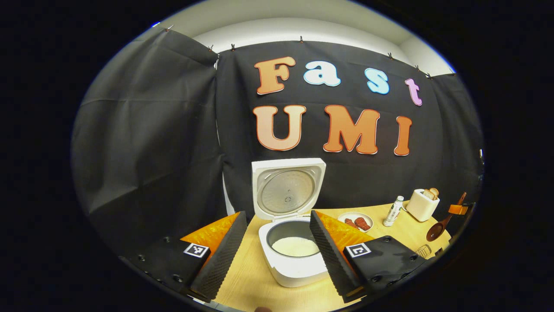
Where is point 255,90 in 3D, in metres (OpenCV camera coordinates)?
(-0.146, -0.496, 0.817)

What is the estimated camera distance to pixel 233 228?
4.24 inches

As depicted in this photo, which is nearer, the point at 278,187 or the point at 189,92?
the point at 278,187

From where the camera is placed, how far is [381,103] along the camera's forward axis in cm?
64.7

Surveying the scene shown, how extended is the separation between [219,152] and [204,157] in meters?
0.161

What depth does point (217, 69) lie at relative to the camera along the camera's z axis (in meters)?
0.797

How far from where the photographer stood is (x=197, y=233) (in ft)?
0.290

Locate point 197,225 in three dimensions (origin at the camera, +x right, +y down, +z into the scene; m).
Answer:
(-0.485, 0.477, 0.629)

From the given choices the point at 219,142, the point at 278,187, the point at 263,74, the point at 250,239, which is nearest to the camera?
the point at 278,187

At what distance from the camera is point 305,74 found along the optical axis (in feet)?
2.383

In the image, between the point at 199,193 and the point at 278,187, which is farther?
the point at 199,193

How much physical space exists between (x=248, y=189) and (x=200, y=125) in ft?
2.021

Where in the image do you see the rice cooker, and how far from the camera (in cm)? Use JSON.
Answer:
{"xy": [293, 251], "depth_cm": 40.5}

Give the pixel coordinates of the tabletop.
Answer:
[255,277]

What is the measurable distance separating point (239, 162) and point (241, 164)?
0.019 metres

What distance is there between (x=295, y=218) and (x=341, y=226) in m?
0.417

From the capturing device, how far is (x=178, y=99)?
53.4 cm

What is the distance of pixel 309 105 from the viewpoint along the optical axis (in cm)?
76.5

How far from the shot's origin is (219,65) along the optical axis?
2.595 feet
